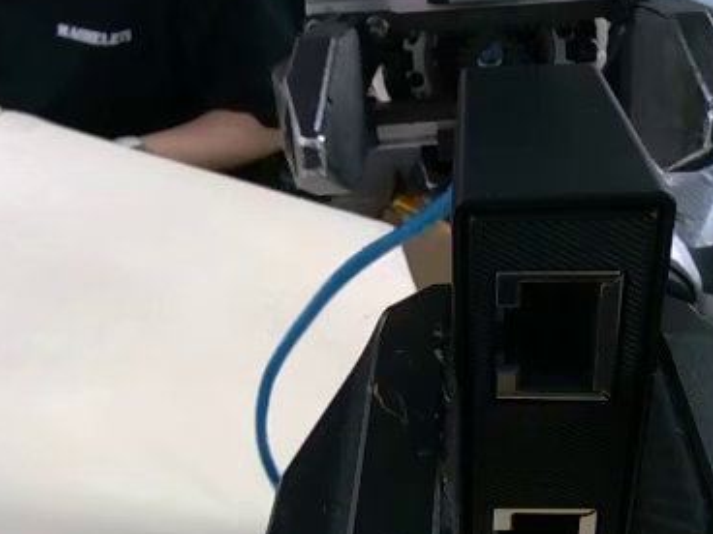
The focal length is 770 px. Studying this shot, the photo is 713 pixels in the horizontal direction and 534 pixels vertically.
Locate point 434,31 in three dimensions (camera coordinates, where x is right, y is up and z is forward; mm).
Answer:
(19, 55, 178)

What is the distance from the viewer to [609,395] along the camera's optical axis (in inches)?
3.02

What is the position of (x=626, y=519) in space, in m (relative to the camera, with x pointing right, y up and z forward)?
(0.030, -0.028, 0.082)

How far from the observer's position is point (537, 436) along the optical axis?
81 millimetres

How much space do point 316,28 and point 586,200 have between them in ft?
0.349

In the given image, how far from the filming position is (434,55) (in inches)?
7.08

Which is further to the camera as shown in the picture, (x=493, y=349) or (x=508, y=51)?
(x=508, y=51)

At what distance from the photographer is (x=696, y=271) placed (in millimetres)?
308

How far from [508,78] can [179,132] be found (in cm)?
85.1

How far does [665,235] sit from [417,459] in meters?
0.032

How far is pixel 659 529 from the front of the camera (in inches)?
2.79

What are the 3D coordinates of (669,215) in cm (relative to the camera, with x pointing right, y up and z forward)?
(3.0, 0.5, 6.9)

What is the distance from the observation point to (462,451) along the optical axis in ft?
0.269

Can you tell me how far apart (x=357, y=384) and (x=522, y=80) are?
0.164 ft

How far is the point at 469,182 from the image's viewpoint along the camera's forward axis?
76 mm

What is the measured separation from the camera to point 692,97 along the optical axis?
11.7 centimetres

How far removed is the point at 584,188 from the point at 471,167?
0.043 feet

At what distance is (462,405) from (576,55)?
119 millimetres

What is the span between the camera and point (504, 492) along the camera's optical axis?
3.29 inches
